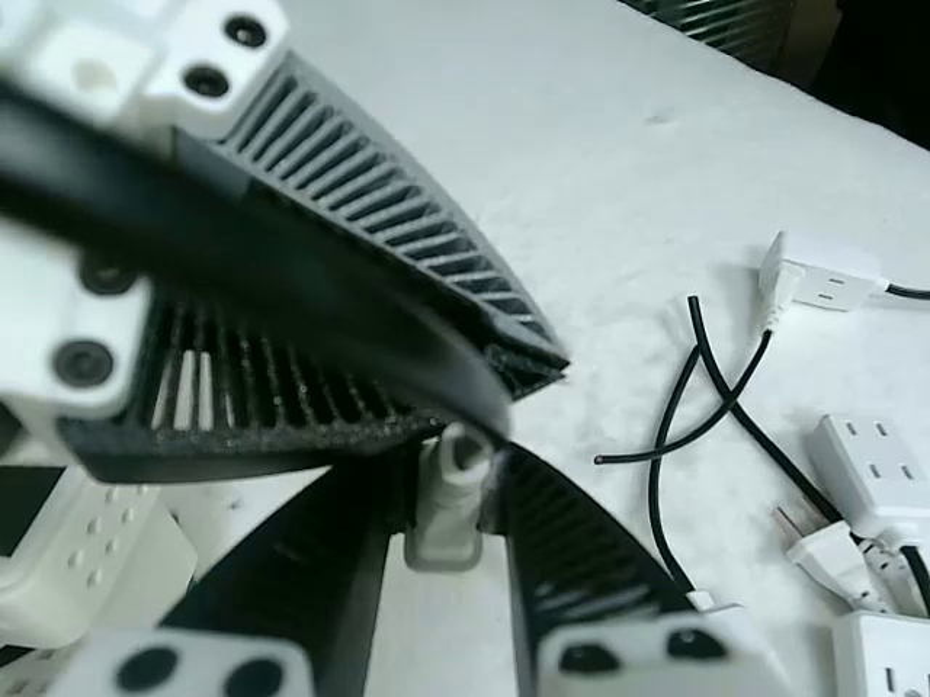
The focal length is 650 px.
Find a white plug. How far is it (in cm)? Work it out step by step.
Position in the image: (442, 523)
Endpoints: (417, 494), (482, 502)
Size in pixels = sqrt((482 - 417)^2 + (502 - 494)^2) = 65 px
Physical size: about 1.2 cm
Depth = focal length * physical size / size in pixels = 650 * 1.2 / 65 = 12.0 cm
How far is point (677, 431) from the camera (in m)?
0.288
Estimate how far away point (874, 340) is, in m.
0.328
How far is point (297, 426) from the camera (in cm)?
8.9
